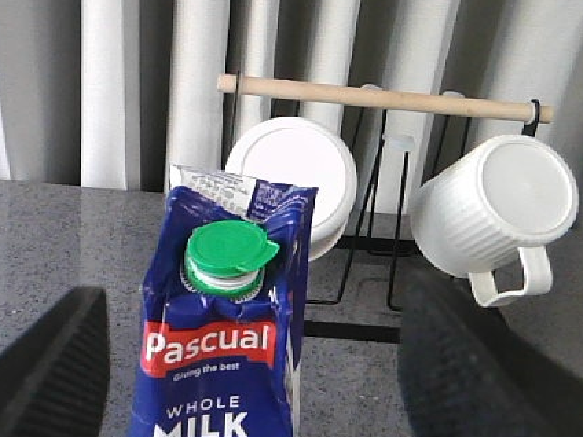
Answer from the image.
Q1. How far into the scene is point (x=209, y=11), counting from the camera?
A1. 591 mm

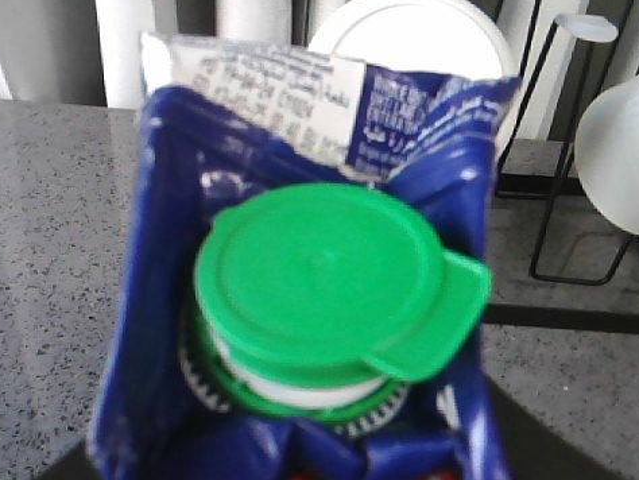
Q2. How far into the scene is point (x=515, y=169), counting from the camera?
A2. 475 mm

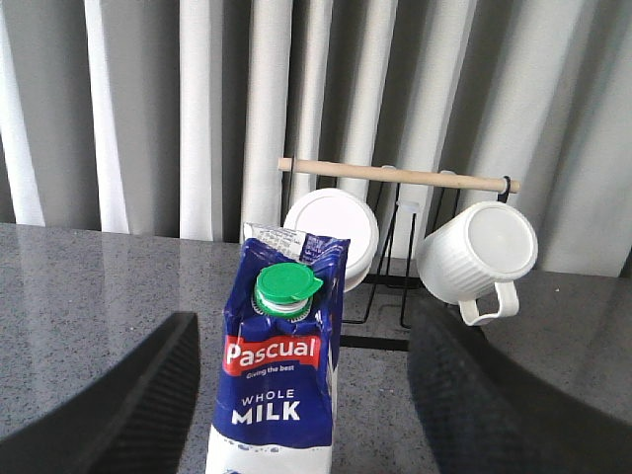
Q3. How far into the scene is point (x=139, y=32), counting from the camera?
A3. 577 mm

